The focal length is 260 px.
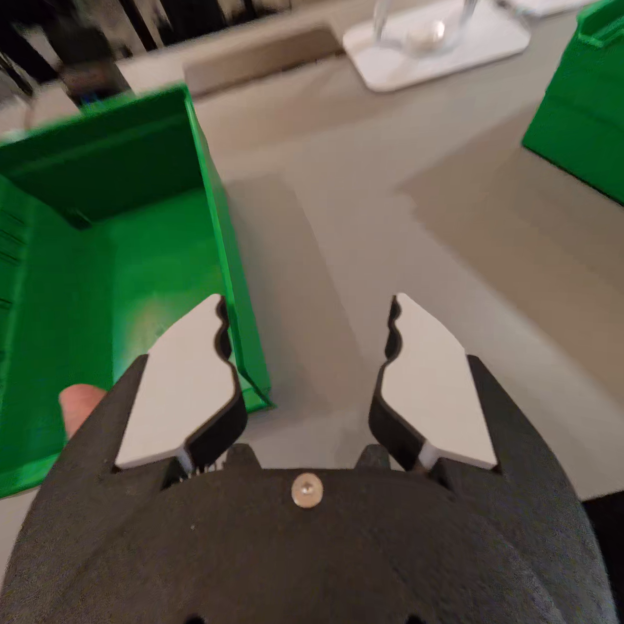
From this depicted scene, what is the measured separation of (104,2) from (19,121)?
137.09 inches

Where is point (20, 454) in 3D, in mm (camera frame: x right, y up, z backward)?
(-206, -101, -185)

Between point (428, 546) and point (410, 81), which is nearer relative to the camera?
point (428, 546)

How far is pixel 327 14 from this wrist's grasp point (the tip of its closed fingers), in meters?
0.59

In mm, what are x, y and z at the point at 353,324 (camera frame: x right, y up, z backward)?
(38, -12, -241)

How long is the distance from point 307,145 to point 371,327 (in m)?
0.26

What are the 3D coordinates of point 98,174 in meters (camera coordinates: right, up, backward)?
(-0.231, 0.149, -0.284)

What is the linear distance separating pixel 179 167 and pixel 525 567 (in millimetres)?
382

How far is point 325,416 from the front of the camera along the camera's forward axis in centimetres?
21.4

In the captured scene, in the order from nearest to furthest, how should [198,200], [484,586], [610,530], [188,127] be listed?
1. [484,586]
2. [610,530]
3. [188,127]
4. [198,200]

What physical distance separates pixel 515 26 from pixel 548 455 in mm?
580

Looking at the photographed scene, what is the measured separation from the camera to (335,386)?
0.22 meters

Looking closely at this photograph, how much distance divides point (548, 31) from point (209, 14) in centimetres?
218.8

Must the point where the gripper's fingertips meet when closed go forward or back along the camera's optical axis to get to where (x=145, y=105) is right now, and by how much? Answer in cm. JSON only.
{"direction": "forward", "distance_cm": 10.1}

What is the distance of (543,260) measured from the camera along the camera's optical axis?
241 millimetres

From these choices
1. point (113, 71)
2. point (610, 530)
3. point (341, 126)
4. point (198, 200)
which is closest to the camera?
point (610, 530)

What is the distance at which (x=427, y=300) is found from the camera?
0.24 m

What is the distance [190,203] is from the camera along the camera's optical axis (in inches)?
12.66

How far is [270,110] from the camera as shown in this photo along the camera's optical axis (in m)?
0.37

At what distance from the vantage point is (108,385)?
24.0 cm

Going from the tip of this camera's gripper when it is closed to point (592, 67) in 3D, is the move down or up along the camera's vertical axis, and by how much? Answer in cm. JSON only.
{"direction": "up", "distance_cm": 19.6}

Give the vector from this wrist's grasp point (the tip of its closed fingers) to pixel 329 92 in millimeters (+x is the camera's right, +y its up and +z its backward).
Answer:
(27, 304, -229)

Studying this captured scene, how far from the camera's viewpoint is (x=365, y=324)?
0.24 meters

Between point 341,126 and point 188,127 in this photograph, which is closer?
point 188,127

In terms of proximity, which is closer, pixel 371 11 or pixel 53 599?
pixel 53 599

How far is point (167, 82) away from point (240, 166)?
26.1 centimetres

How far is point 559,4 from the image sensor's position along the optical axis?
1.233ft
